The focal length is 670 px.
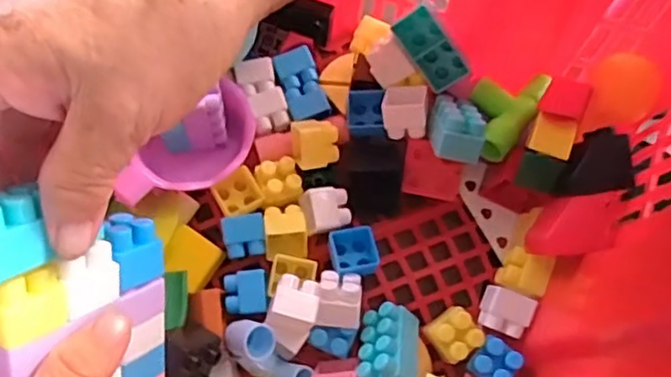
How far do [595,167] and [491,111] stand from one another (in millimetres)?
64

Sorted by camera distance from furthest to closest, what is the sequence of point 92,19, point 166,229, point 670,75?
point 166,229 > point 670,75 > point 92,19

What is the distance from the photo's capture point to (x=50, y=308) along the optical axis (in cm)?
22.2

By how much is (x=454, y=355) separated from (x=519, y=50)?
178 mm

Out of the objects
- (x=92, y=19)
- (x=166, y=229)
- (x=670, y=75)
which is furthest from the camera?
(x=166, y=229)

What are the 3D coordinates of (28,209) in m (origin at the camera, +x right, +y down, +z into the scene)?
(-0.098, 0.007, 0.207)

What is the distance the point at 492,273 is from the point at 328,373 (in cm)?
11.3

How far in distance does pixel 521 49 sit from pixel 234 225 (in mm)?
193

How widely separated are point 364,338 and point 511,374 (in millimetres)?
79

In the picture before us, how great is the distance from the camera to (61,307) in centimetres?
22.5

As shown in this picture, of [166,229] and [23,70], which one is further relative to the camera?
[166,229]

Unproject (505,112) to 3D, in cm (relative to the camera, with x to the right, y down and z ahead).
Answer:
(9.4, -4.2, 38.1)

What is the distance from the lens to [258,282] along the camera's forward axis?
0.366 metres

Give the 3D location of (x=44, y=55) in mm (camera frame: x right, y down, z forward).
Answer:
(-80, -36, 181)

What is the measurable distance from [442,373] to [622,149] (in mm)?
152

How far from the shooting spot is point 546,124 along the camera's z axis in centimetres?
35.5

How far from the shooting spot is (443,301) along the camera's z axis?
1.263 feet

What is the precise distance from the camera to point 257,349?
1.114ft

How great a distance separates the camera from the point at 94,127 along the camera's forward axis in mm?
193

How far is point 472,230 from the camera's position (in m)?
0.398

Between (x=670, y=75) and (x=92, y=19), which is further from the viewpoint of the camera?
(x=670, y=75)

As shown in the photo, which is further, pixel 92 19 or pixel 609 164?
pixel 609 164

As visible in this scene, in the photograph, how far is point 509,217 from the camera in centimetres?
39.9
